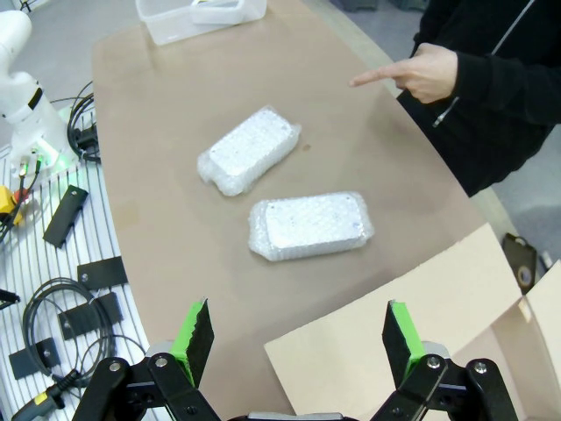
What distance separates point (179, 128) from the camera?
56.2 centimetres

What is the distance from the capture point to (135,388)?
0.309 feet

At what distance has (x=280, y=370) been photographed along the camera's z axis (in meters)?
0.30

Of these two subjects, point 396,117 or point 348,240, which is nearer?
point 348,240

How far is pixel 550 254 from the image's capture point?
4.783 feet

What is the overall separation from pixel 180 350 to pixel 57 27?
3.47 meters

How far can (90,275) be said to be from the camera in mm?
571

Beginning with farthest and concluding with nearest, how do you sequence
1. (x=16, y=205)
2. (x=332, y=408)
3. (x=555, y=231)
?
(x=555, y=231), (x=16, y=205), (x=332, y=408)

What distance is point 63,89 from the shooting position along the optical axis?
5.756 ft

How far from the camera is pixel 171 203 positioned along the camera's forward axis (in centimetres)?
50.0

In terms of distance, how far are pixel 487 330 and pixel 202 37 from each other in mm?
865

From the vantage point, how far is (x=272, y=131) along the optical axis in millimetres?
500

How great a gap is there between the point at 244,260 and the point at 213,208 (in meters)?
0.10

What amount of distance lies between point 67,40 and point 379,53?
8.471ft

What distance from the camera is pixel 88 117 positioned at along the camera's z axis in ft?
2.40

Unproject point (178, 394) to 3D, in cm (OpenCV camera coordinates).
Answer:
(-3.2, 5.5, 8.6)

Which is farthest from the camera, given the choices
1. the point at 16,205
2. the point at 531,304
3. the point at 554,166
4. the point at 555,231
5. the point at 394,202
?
the point at 554,166

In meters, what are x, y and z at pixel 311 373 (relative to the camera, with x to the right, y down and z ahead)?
(0.032, 0.161, 0.304)

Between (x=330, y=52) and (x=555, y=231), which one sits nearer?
(x=330, y=52)

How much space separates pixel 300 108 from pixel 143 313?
1.500 feet

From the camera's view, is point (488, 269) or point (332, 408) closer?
point (332, 408)

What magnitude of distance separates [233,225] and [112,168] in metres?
0.26

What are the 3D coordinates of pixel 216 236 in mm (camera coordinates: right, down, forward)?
(-98, 28, 481)
